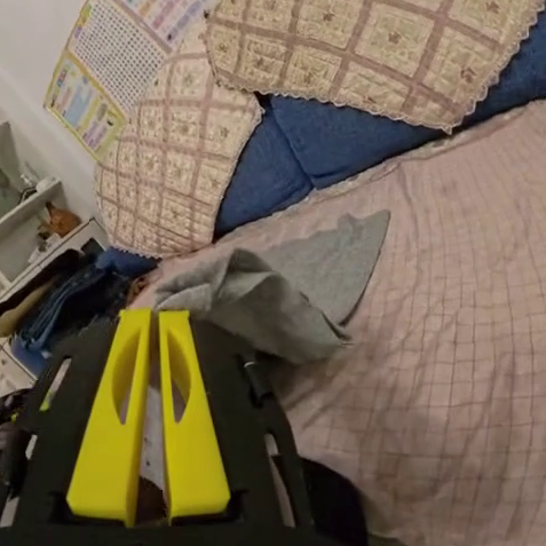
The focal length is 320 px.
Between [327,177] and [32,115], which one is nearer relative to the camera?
[327,177]

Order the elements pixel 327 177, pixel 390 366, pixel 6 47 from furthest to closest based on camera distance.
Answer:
1. pixel 6 47
2. pixel 327 177
3. pixel 390 366

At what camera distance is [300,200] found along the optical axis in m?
1.27

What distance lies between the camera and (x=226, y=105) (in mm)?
1201

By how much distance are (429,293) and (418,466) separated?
0.827 feet

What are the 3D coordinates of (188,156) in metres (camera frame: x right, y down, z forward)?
(-0.343, -0.517, 1.331)

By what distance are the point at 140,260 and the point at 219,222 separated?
0.64 metres

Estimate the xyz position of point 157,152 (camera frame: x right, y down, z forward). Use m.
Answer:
(-0.522, -0.594, 1.429)

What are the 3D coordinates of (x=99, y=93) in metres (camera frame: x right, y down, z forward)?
(-1.166, -1.387, 1.945)

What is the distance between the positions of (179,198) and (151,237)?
12.70 inches

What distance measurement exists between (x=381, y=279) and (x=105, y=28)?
2247 mm

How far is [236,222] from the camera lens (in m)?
1.39

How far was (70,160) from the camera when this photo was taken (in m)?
2.34

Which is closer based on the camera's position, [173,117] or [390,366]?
[390,366]

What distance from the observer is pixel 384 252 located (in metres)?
0.64

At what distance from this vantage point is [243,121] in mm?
1194

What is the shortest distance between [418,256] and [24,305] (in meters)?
1.48

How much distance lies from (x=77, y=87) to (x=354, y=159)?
2208mm

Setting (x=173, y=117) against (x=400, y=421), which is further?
(x=173, y=117)

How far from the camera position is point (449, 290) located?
1.524 ft

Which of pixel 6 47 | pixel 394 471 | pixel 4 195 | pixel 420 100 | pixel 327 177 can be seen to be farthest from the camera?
pixel 4 195

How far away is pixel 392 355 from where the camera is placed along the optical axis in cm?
43.6

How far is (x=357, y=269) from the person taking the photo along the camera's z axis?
0.65 metres
